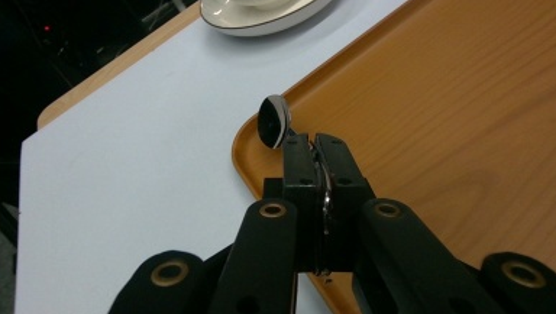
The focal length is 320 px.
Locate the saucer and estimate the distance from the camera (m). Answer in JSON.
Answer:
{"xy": [280, 20], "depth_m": 0.288}

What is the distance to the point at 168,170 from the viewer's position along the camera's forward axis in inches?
10.83

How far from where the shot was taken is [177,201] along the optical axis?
25.1cm

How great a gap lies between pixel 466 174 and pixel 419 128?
43 millimetres

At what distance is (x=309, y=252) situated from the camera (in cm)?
8.6

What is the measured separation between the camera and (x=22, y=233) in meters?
0.303

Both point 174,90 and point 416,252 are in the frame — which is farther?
point 174,90

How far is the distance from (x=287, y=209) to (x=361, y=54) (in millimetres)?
219

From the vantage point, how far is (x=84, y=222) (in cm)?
27.8

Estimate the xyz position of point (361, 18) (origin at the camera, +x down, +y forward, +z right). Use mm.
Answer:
(-132, 294, 79)

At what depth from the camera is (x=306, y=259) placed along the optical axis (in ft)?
0.281

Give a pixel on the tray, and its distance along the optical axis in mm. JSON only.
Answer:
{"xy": [466, 122], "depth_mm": 197}

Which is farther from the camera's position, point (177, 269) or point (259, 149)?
point (259, 149)

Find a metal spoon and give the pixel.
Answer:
(274, 120)

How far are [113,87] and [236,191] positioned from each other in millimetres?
261

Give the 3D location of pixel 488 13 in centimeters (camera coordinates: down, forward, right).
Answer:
(-11.1, 23.7, 16.3)

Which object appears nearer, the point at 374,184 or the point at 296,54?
the point at 374,184

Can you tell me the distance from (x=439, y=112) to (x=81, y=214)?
0.307 m

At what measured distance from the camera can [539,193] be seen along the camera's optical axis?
0.161 m

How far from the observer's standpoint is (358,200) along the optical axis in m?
0.082
